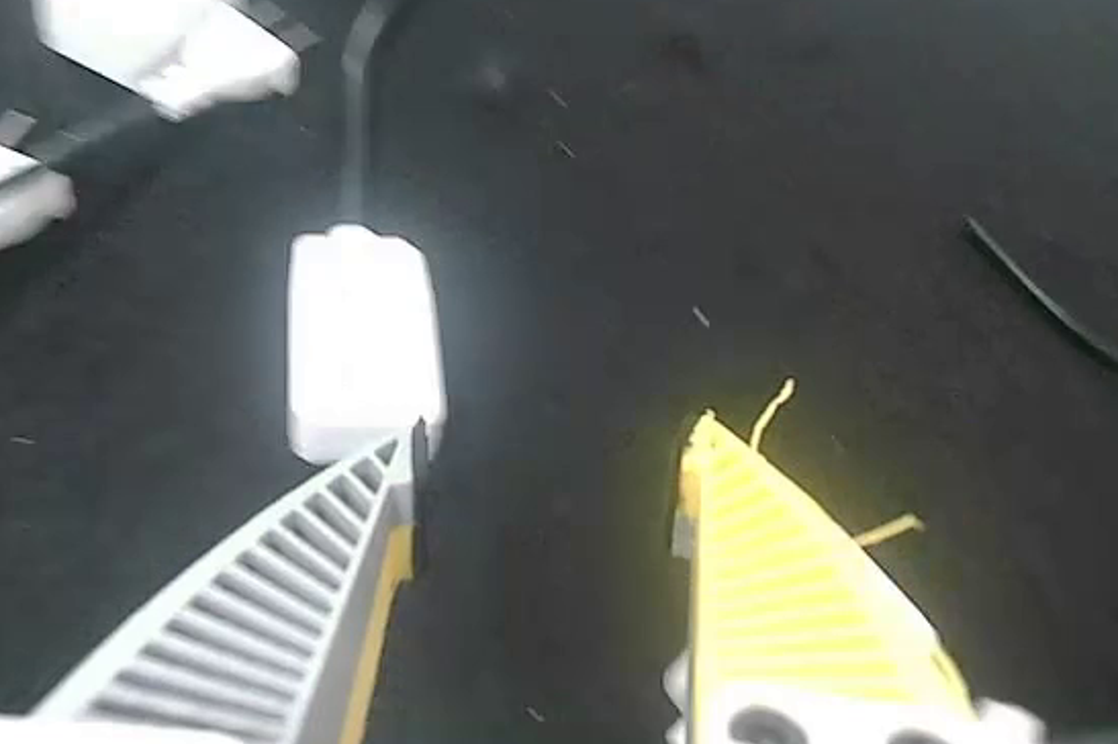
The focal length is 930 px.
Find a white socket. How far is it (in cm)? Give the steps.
Position in the image: (358, 340)
Endpoints: (286, 346), (439, 338)
Apparent size = √((439 − 286)² + (346 − 338)²) = 153 px
True size ≈ 3.3 cm
Depth = focal length × true size / apparent size = 930 × 3.3 / 153 = 20.1 cm
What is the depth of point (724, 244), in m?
0.27
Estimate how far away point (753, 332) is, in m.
0.25
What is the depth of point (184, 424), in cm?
19.5
